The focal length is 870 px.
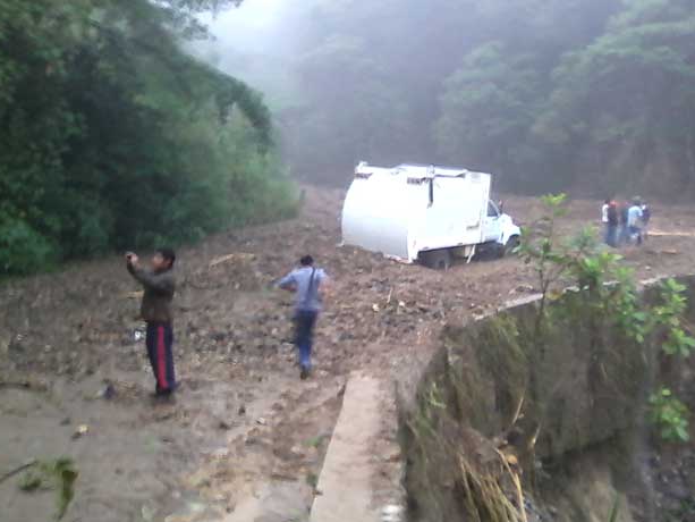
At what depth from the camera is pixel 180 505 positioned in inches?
220

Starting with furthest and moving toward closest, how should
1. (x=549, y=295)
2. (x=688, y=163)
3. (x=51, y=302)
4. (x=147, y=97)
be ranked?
(x=688, y=163) > (x=147, y=97) > (x=51, y=302) > (x=549, y=295)

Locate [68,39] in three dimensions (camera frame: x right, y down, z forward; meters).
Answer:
(-4.73, -3.76, 14.86)

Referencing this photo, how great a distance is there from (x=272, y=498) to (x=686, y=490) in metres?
10.2

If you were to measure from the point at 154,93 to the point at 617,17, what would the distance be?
26.9 meters

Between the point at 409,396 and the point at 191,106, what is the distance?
1265cm

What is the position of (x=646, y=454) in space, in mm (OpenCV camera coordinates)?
(4741, 3062, 13729)

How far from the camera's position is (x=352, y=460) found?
611 cm

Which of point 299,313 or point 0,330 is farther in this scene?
point 0,330

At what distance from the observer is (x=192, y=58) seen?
18.9 m

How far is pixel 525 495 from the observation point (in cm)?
767

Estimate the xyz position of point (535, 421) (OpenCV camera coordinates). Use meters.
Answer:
(2.34, 1.99, 10.80)

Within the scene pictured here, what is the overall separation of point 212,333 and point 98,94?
30.0ft

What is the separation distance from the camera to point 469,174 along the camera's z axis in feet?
62.1

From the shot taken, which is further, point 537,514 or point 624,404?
point 624,404

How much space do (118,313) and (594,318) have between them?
663 cm

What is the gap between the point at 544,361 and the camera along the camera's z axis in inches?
438

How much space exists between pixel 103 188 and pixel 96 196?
0.70 m

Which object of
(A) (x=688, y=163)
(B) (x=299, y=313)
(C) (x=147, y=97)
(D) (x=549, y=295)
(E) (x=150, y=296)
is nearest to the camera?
(E) (x=150, y=296)

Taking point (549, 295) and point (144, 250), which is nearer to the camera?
point (549, 295)

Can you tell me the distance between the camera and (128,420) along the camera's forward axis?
7536 millimetres

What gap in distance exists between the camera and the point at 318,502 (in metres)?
5.38

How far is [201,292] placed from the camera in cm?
1484
